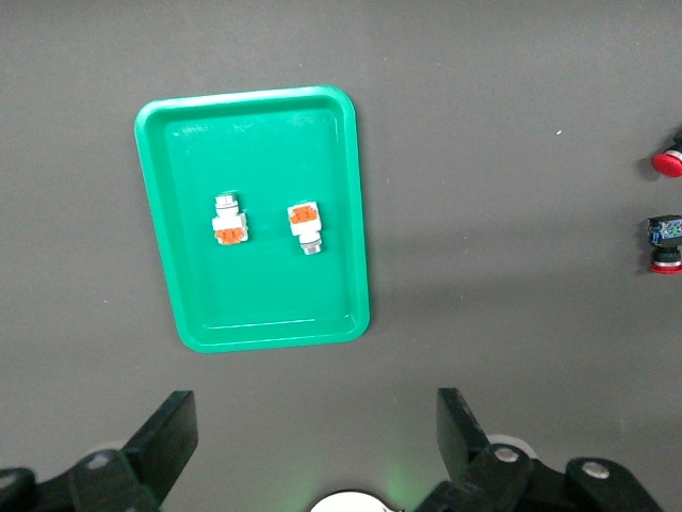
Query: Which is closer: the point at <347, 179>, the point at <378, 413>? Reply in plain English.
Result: Closer: the point at <347, 179>
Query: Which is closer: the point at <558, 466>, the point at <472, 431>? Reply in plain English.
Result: Closer: the point at <472, 431>
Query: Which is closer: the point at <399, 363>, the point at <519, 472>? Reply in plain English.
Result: Closer: the point at <519, 472>
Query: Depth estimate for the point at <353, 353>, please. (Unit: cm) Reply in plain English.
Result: It's 60.9cm away.
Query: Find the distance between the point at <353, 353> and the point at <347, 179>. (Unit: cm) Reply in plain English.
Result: They're about 25.7cm apart.
